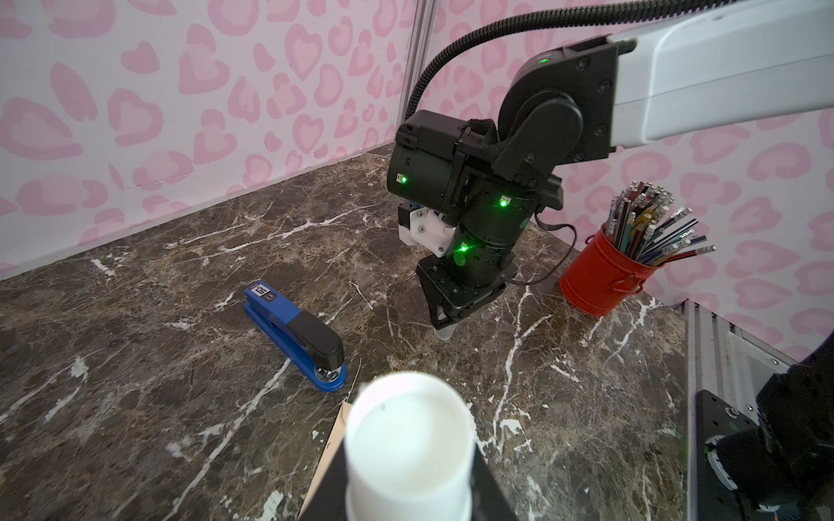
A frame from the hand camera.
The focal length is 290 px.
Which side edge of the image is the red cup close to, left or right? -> right
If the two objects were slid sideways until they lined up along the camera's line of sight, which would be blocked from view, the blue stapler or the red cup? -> the red cup
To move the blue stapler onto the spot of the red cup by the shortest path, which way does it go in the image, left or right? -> right
